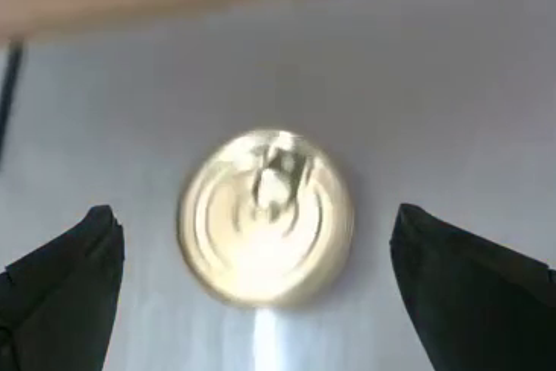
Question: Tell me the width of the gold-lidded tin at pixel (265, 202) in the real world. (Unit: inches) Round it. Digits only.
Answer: 4

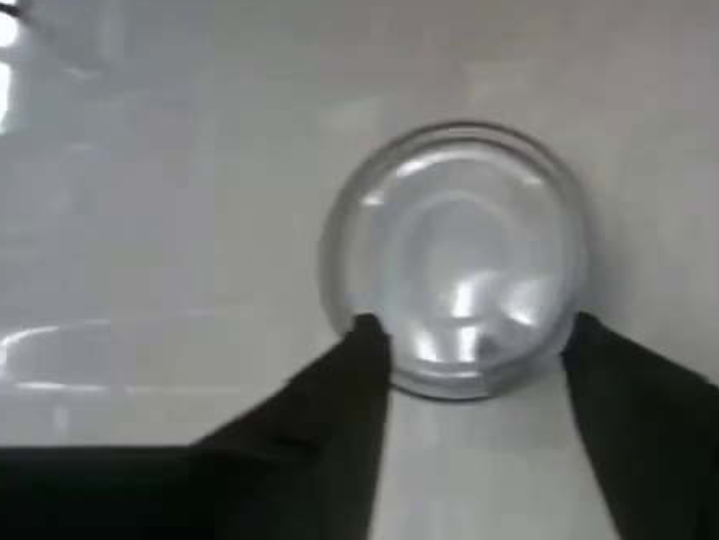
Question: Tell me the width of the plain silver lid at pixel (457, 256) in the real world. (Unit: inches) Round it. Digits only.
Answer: 4

